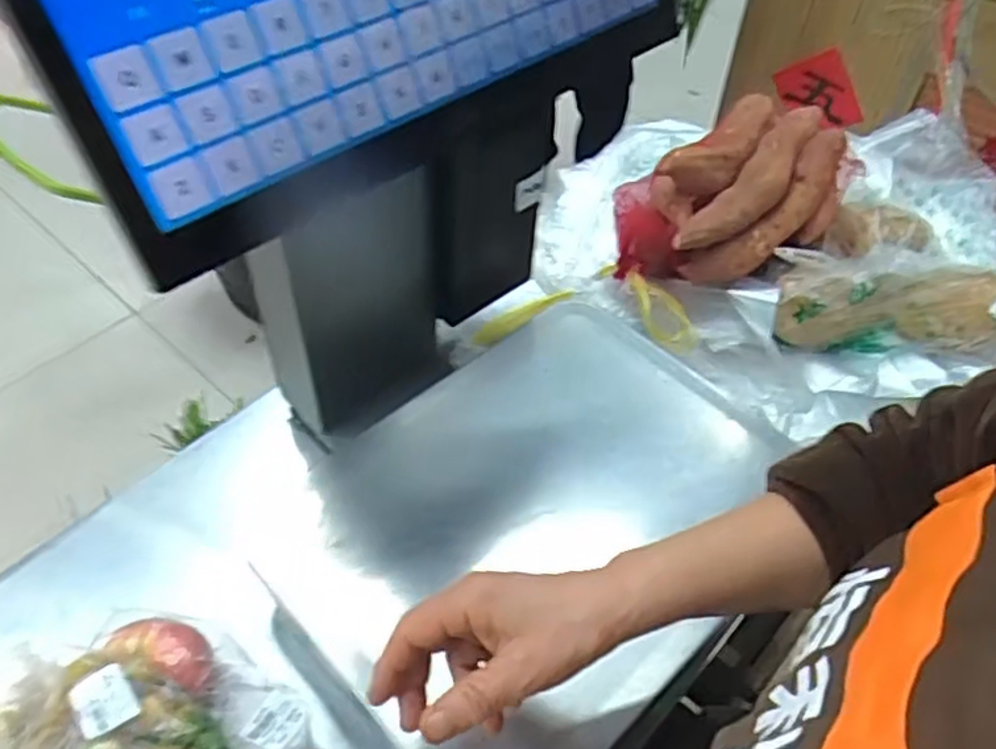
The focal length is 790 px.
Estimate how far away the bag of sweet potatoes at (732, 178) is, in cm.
82.2
